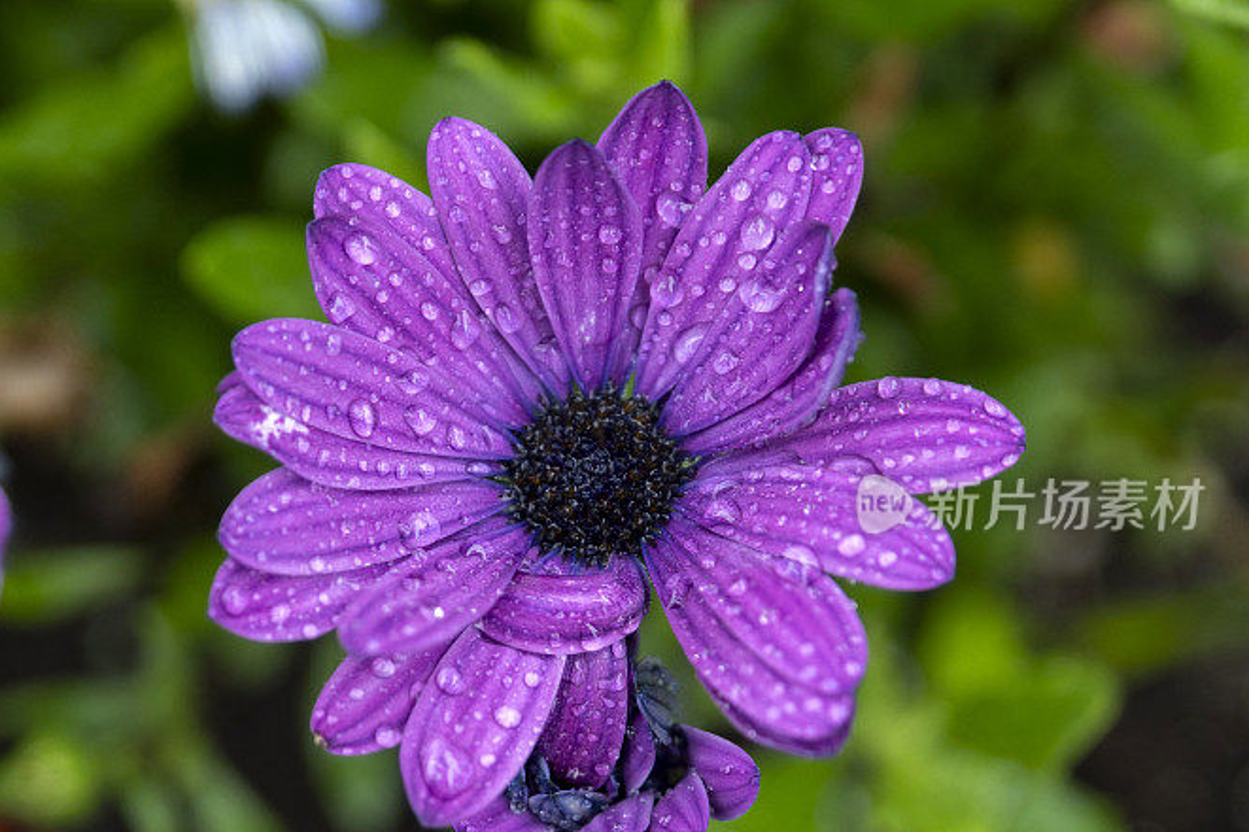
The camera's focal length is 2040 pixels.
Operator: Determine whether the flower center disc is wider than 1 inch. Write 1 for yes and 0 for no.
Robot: 0
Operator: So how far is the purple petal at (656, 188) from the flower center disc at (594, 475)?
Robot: roughly 0.9 inches
